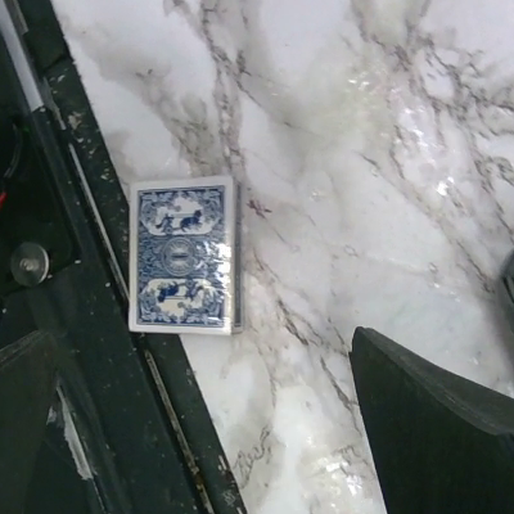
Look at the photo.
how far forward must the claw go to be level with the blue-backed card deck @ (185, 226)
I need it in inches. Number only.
5.1

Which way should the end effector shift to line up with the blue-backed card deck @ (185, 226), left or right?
left

